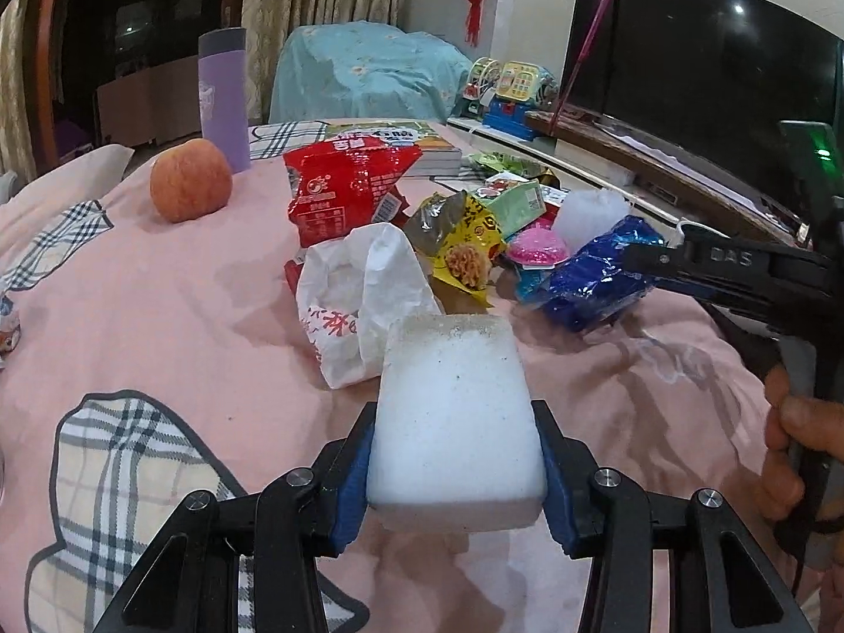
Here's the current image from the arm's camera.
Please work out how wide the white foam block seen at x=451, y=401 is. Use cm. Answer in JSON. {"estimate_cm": 4.8}
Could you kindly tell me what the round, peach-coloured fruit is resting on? The pink bedspread
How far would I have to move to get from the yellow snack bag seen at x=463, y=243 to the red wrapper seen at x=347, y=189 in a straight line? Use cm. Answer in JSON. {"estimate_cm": 7.6}
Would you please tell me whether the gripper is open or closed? Closed around an object
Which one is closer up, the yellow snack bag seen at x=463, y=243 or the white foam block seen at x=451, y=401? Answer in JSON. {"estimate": "white foam block"}
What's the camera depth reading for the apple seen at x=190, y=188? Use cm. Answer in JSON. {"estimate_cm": 26.5}
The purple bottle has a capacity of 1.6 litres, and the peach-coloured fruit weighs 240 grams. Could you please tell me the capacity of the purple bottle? 1.6 litres
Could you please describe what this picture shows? A gripper holds a white block above a pink bedspread, with a peach-like fruit, a purple bottle and a pile of colourful packages further back.
